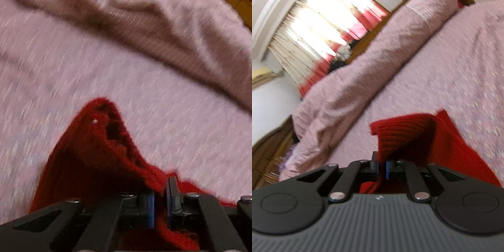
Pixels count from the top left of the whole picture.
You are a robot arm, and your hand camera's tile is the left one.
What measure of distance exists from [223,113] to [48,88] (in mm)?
396

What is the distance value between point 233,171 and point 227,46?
304 mm

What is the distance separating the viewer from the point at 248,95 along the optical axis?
0.590 metres

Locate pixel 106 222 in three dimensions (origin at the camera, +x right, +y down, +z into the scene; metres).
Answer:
(-0.007, 0.033, 0.080)

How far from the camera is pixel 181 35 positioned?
1.697 ft

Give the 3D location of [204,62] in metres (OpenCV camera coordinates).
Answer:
(0.183, -0.151, 0.554)

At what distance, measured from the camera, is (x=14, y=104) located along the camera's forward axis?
282 mm

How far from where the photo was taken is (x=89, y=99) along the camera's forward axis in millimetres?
363

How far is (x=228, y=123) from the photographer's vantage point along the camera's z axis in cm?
52.1

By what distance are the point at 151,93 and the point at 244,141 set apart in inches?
9.39

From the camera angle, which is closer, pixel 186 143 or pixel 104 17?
pixel 186 143

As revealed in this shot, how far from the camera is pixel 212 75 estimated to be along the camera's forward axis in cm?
57.8

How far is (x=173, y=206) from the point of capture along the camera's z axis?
0.103 m

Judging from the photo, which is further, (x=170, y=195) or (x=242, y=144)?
(x=242, y=144)

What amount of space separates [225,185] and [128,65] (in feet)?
0.964

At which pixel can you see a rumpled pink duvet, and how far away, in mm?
[161, 2], 481 mm

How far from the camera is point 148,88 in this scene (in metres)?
0.466

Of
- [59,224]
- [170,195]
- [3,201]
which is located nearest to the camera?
[59,224]
